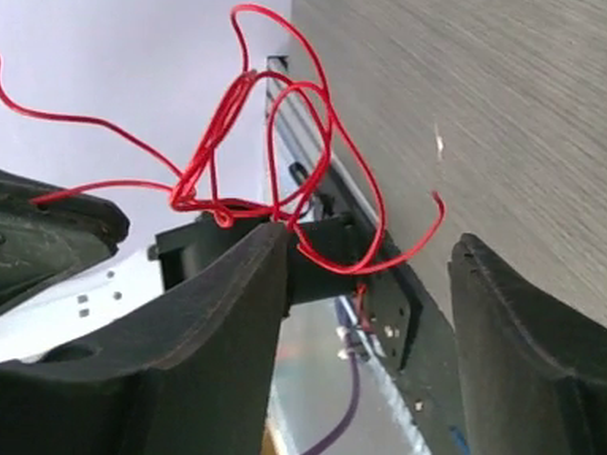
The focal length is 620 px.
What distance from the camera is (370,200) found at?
1.581ft

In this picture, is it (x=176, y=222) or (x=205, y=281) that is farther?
(x=176, y=222)

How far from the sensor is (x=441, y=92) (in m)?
0.348

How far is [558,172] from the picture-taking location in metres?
0.260

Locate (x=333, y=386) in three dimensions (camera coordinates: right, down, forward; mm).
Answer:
(32, 158, 642)

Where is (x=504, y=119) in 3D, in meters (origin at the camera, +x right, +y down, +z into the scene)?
(0.099, -0.053, 0.293)

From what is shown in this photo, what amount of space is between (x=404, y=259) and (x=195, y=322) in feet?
1.135

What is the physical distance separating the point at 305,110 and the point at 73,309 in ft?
0.906

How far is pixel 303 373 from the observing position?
754 mm

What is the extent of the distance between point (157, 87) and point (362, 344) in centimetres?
36.9

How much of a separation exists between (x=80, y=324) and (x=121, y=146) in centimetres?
30.7

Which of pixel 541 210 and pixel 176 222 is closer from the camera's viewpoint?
pixel 541 210

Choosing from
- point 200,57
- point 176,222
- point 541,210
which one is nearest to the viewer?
point 541,210

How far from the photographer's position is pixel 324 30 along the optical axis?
0.527 meters

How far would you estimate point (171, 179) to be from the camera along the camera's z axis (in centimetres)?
75.8

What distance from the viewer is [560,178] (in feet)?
0.851

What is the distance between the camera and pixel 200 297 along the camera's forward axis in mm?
103

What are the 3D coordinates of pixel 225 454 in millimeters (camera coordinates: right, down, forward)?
(-11, 34, 99)

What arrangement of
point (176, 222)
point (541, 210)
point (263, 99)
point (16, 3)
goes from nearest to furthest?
point (541, 210) → point (16, 3) → point (263, 99) → point (176, 222)

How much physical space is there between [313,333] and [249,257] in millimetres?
576

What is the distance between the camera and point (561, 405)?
0.201ft

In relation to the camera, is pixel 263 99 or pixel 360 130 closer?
pixel 360 130

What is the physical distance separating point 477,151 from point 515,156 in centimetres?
3.3
